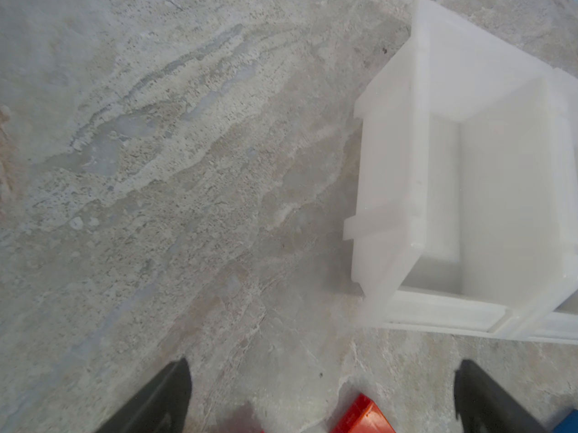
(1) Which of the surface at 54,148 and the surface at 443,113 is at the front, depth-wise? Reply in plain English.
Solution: Closer: the surface at 54,148
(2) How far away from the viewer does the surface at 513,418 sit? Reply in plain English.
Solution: It's about 6.6 cm away.
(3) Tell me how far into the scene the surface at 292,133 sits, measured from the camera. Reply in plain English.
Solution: It's about 22.0 cm away.
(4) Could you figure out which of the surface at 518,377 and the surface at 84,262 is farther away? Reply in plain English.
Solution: The surface at 518,377, it's more distant.
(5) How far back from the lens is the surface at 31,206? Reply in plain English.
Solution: Roughly 17.4 cm from the viewpoint.
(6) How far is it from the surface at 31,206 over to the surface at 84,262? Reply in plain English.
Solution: My estimate is 3.7 cm.
